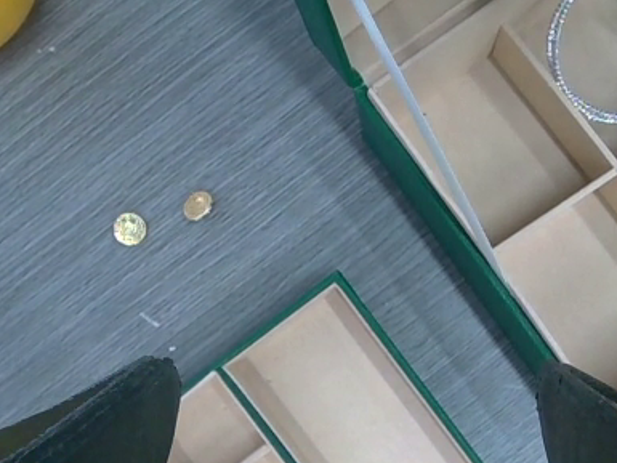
Question: Say the depth of the spot at pixel 497,318. Use centimeters. Tell me briefly.
Answer: Close to 27.4cm.

Question: Say the depth of the spot at pixel 359,308. Use centimeters. Tell me briefly.
Answer: Close to 27.2cm.

Question: Say the depth of the spot at pixel 234,202. Use centimeters. Tell me briefly.
Answer: Close to 30.9cm.

Question: Say the depth of the spot at pixel 39,311. Use centimeters. Tell me briefly.
Answer: Close to 31.5cm.

Question: Say the depth of the spot at pixel 606,441. Use centimeters. Tell me briefly.
Answer: Close to 10.1cm.

Question: Say the depth of the spot at pixel 417,234. Use centimeters. Tell me briefly.
Answer: Close to 29.5cm.

Question: What is the direct line distance between the spot at pixel 234,202 and the spot at pixel 606,441 (centimeters)? Tell me briefly.
Answer: Roughly 23.1cm in a straight line.

